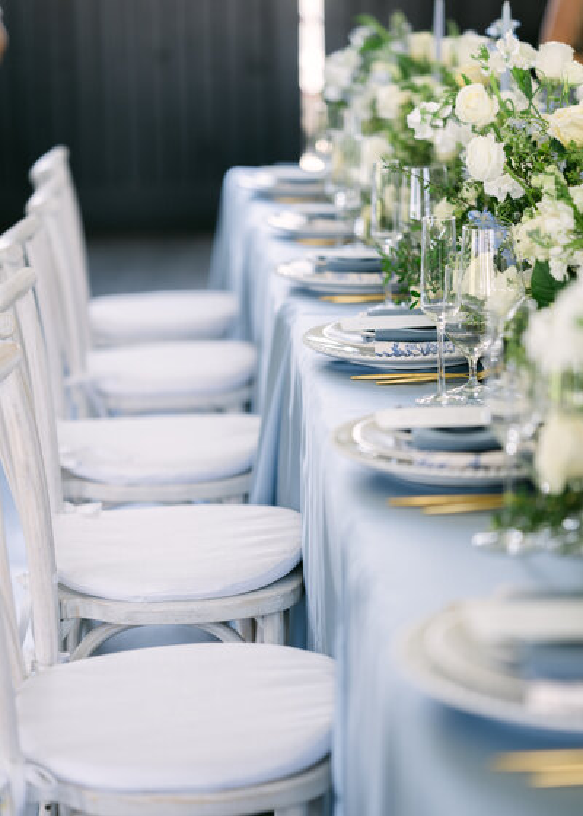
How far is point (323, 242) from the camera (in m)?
3.447
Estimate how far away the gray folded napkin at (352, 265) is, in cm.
274.8
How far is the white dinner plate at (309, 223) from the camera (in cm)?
357.7
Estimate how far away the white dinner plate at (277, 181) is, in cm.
487.1
